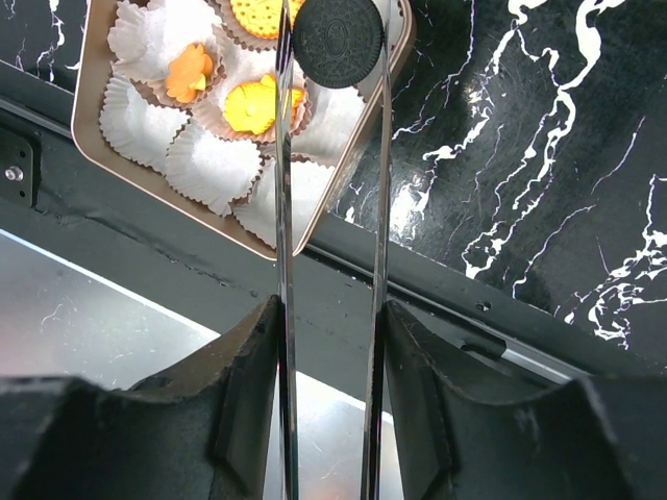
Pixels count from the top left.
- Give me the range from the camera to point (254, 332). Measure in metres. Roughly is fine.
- 0.11 metres
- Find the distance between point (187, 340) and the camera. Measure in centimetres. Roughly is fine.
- 41 centimetres
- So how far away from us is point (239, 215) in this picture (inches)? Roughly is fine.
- 12 inches
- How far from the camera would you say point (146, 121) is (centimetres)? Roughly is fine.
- 32 centimetres
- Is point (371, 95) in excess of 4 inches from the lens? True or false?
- true
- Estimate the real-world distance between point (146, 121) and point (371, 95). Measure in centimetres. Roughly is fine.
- 18 centimetres
